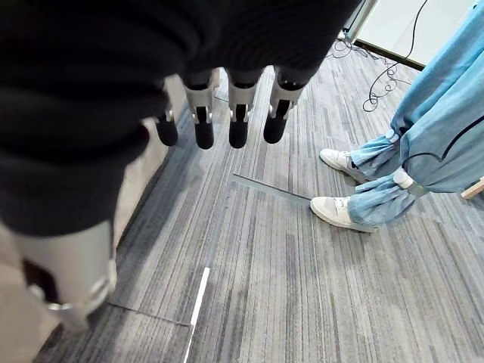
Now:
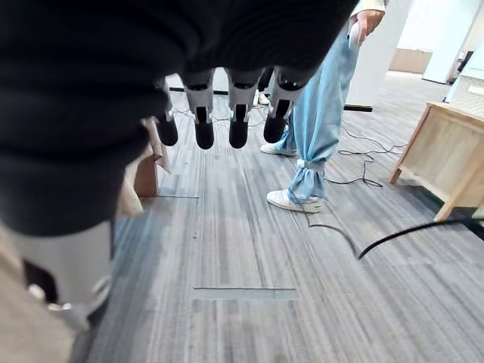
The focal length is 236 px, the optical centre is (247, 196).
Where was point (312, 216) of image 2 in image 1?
hidden
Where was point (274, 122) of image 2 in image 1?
on the gripper
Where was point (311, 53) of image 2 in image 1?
on the gripper
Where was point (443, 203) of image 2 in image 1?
out of view
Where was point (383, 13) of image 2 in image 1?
out of view
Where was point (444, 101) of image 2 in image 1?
out of view
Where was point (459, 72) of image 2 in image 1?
out of view
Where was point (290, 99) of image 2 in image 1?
on the gripper
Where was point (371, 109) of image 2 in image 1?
out of view
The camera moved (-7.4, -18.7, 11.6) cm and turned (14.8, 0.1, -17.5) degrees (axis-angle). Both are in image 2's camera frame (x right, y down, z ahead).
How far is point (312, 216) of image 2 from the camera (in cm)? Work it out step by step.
Match in image 1: hidden, so can't triangulate
Depth by eye ≈ 97.8 cm
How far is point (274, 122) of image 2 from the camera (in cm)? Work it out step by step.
Match in image 1: it moves with the camera, so can't triangulate
Depth by eye ≈ 17.8 cm
